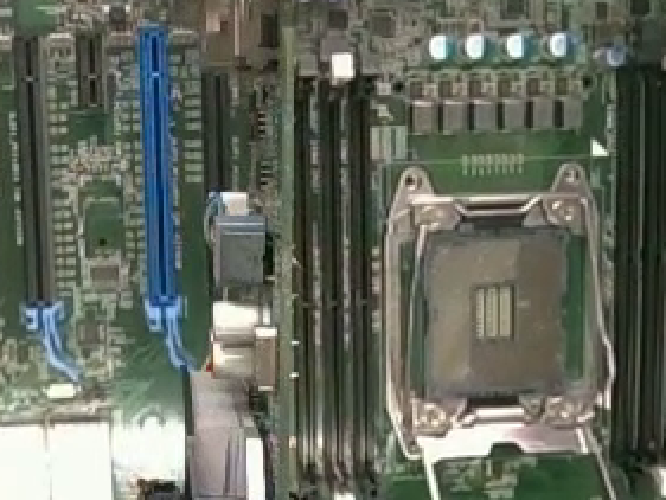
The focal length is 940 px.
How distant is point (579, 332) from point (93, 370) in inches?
6.75

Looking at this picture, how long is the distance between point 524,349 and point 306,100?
4.62 inches

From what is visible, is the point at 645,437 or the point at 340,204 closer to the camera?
the point at 340,204

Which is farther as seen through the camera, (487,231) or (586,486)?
(586,486)

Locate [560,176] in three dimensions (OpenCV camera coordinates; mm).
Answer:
(78, -26, 340)

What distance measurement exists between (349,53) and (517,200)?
82mm

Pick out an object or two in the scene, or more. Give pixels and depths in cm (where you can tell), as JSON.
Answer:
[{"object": "gpu", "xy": [228, 437]}, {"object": "open processor socket", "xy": [496, 304], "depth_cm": 33.9}]

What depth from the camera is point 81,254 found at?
30.9cm

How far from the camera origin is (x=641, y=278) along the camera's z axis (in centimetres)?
34.9

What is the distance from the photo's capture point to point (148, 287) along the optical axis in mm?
311

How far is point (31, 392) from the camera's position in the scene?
1.022 ft

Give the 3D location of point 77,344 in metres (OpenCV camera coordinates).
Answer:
(-0.088, 0.033, 0.313)

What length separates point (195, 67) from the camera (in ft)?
1.012

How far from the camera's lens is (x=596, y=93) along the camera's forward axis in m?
0.338

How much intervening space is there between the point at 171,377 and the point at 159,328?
0.022m

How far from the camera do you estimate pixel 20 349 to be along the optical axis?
12.16 inches

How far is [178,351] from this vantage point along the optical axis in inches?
12.39

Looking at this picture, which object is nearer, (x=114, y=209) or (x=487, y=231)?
(x=114, y=209)
